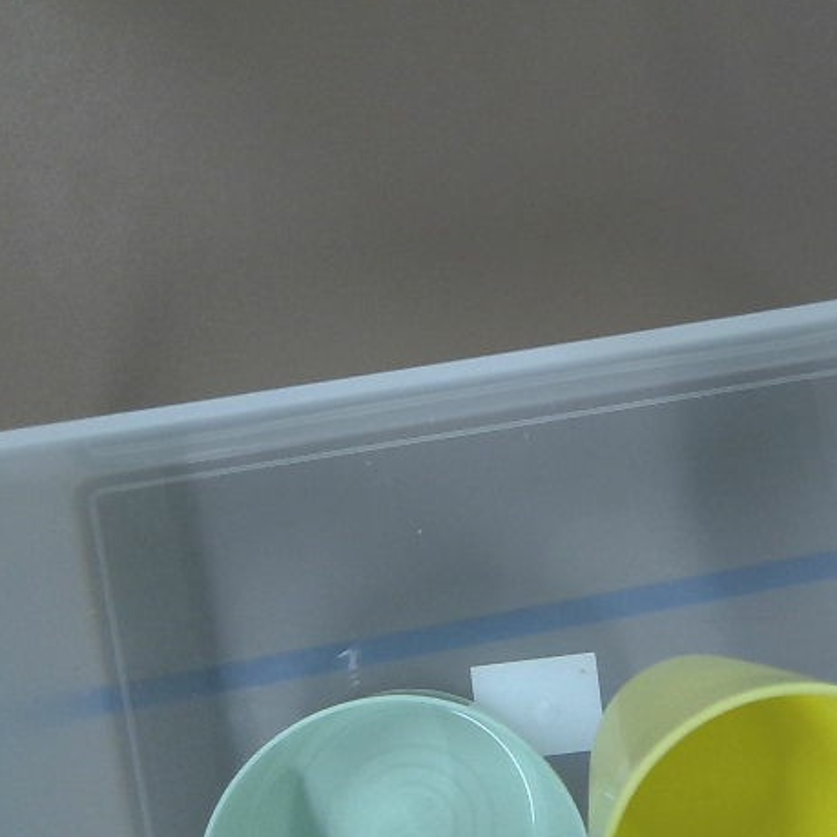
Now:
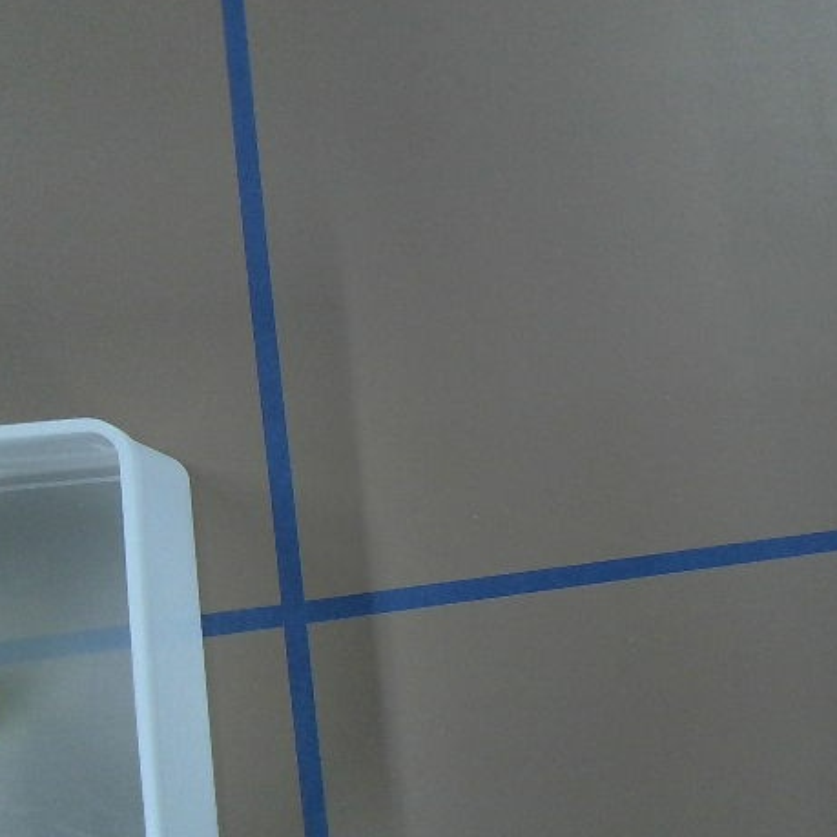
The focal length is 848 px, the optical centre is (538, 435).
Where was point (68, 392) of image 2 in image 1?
[753, 275]
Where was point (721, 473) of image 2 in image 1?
out of view
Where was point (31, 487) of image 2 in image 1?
[724, 391]
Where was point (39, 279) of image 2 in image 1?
[707, 140]
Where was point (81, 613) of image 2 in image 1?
[792, 536]
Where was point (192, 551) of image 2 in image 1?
out of view
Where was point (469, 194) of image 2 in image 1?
out of view
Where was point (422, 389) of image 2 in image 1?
out of view
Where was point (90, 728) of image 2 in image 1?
[814, 669]
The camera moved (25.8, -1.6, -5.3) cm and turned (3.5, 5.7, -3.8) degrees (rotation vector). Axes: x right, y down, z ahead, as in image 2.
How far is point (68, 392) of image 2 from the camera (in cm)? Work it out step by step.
Match in image 1: (753, 275)
Lens distortion: small
Without the rotation = (753, 275) rotated by (-3.5, -5.7, 3.8) degrees = (672, 342)
Shift in x = 672 - 68 = 604 px
Pixels from centre = 672 - 538 = 134 px
Depth = (focal length · move right - pixels from centre · move ahead) / shift = (848 · 25.8 - 134 · (-5.3)) / 604 = (21878.4 - (-710.2)) / 604 = 22588.6 / 604 = 37.4 cm
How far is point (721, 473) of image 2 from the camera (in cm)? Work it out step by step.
Match in image 1: out of view, so can't triangulate
Depth ≈ 41.3 cm
